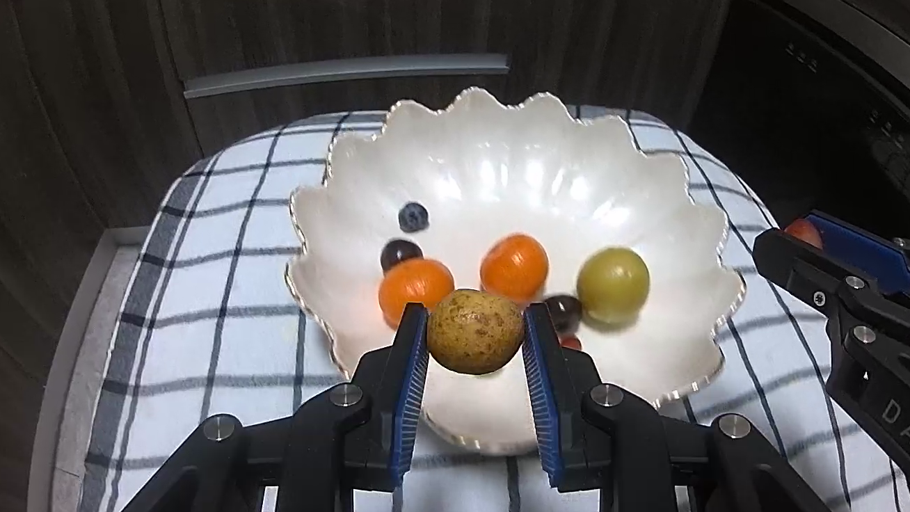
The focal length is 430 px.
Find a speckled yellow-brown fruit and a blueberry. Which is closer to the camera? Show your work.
Speckled yellow-brown fruit: pixel (475, 332), depth: about 10.6 cm
Blueberry: pixel (412, 216), depth: about 31.1 cm
Comparison: 10.6 < 31.1
Closer: speckled yellow-brown fruit
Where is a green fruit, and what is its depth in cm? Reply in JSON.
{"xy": [613, 284], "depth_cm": 24.4}
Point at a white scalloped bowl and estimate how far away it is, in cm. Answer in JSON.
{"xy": [529, 145], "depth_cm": 35.8}
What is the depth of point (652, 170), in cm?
31.9
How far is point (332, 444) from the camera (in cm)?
6.0
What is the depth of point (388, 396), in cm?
7.6
